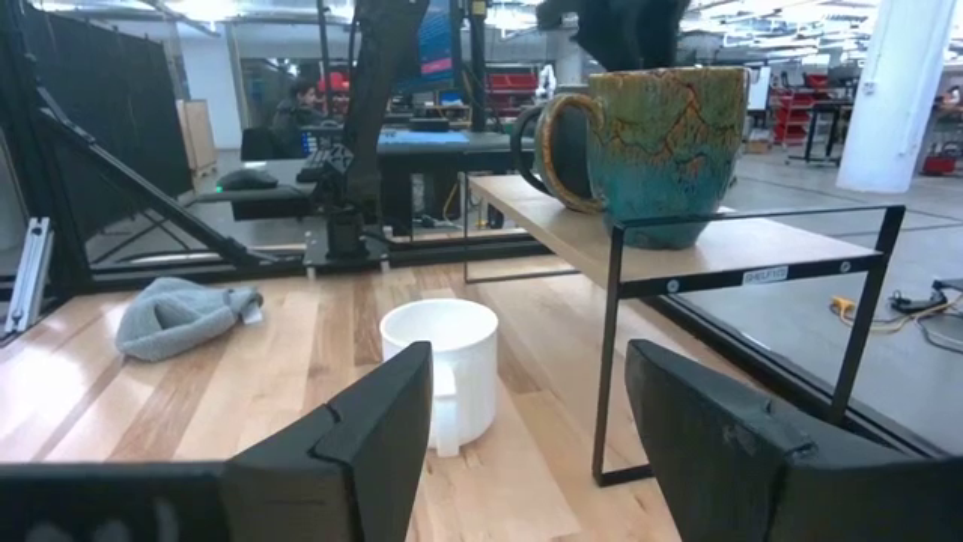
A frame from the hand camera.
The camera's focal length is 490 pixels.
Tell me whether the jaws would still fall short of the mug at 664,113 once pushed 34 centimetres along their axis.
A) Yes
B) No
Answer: B)
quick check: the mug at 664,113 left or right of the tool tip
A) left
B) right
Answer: B)
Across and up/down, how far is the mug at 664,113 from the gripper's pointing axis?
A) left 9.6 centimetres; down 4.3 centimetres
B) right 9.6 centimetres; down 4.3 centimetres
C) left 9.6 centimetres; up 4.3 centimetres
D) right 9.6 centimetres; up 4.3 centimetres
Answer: D)
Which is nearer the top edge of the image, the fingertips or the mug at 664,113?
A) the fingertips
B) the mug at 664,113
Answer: B)
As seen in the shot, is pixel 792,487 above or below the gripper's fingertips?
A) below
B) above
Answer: A)
